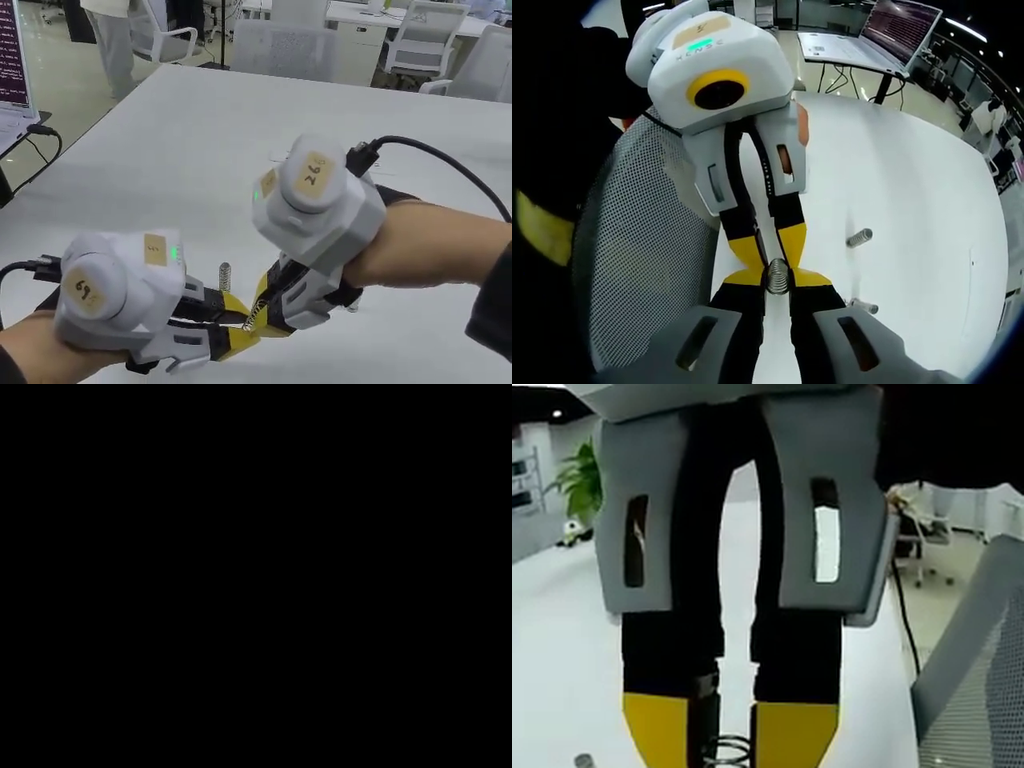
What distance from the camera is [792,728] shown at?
8.5 cm

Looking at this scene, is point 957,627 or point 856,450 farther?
point 957,627

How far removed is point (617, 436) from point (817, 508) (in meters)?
0.06

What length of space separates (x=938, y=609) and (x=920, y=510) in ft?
2.66

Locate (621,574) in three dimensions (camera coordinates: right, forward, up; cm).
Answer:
(-4.1, 10.0, 0.2)

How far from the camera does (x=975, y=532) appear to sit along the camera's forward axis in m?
4.42

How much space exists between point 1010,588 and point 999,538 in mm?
48

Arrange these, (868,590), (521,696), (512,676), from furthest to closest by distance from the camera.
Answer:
(512,676) → (521,696) → (868,590)

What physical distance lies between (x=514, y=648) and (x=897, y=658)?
517mm

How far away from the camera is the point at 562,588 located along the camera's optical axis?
728mm

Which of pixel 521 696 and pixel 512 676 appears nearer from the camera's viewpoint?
pixel 521 696

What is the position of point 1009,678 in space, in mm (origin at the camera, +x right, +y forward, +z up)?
(170, 217, -60)

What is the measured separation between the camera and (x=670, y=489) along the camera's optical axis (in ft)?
0.33

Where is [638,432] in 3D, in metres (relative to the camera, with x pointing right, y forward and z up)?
(-0.036, 0.101, 0.044)

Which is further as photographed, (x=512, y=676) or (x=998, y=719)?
(x=512, y=676)

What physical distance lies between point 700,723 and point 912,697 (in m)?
0.29

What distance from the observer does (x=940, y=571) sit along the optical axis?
334.8cm

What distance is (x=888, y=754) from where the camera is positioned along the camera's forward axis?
244 mm

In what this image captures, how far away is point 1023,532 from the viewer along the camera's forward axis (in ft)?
11.07

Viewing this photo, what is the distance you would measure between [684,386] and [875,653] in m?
0.36

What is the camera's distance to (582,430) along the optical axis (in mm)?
5768

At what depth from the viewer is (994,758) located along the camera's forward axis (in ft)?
0.63

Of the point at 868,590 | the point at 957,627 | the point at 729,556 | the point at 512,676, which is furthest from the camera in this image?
the point at 729,556
